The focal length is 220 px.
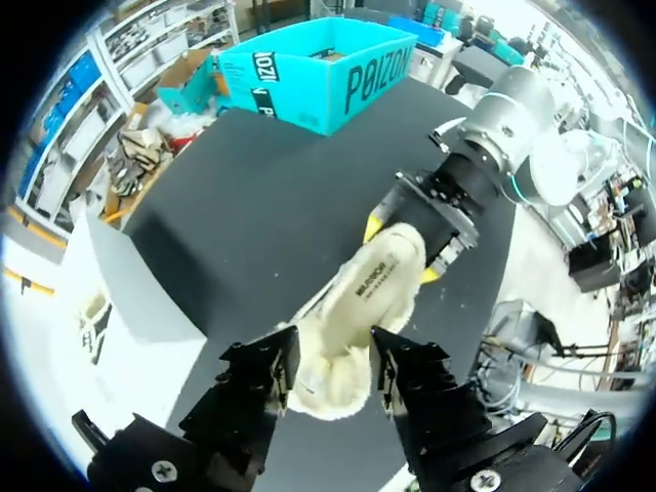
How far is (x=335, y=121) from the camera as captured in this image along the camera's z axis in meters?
0.337

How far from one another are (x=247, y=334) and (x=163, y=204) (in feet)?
0.990

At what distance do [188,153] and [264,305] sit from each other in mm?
373

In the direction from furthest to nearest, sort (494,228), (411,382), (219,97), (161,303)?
(219,97), (494,228), (161,303), (411,382)

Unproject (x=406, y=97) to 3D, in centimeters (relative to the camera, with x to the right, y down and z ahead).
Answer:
(17.2, -39.0, 41.9)

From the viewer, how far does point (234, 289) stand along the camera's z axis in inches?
10.83

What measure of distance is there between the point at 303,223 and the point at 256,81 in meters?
0.300

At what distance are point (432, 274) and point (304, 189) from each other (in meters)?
0.222

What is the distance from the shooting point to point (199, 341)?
0.764ft

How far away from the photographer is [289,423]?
0.734ft

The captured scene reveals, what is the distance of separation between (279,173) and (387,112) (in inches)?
10.98

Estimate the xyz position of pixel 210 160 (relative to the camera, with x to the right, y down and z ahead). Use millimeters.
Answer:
(-247, -182, 341)

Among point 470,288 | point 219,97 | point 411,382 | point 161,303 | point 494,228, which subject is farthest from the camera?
point 219,97

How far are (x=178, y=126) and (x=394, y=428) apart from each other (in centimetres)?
185.7

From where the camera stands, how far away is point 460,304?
0.280 m

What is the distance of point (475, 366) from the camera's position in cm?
80.1

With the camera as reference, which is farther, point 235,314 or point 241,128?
point 241,128

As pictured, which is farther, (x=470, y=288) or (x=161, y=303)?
(x=470, y=288)

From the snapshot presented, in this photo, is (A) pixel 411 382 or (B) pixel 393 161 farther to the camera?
(B) pixel 393 161

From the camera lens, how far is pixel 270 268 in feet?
0.940

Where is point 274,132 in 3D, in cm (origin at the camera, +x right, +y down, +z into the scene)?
(-12.3, -23.6, 36.2)

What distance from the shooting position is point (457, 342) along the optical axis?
264 millimetres

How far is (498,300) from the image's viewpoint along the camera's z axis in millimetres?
1038
